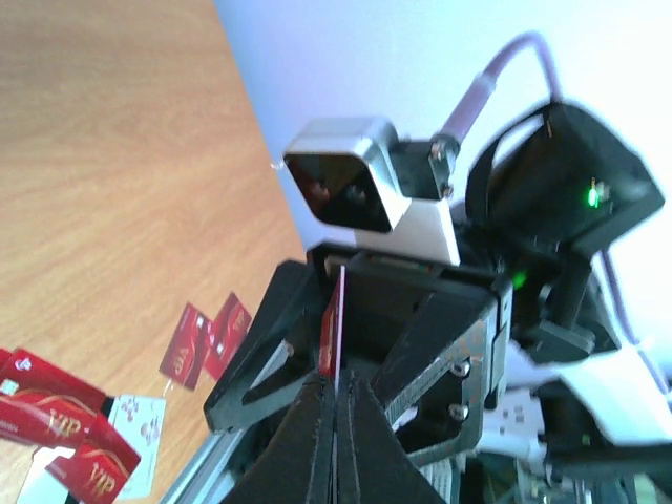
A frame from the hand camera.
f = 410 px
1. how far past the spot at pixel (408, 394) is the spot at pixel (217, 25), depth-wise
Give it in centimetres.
roughly 49.0 centimetres
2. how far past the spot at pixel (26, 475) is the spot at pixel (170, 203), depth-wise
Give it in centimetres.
roughly 17.6 centimetres
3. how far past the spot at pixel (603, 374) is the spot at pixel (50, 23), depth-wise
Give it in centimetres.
roughly 7.2 centimetres
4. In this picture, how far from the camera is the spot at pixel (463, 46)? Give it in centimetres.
roughly 58.2 centimetres
